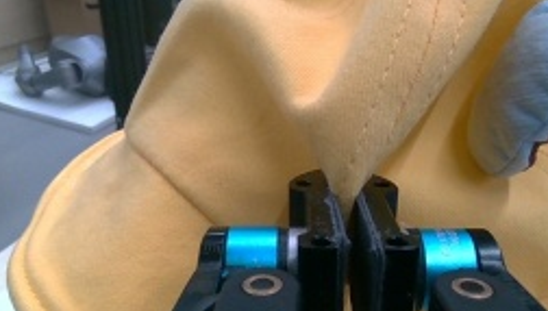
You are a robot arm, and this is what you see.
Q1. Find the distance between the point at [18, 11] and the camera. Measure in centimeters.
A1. 282.6

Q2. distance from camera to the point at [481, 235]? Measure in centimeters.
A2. 8.2

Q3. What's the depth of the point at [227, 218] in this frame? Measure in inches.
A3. 5.8

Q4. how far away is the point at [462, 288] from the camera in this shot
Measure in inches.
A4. 2.8

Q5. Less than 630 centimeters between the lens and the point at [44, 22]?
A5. Yep.

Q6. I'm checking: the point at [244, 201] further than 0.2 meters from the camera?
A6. Nope.

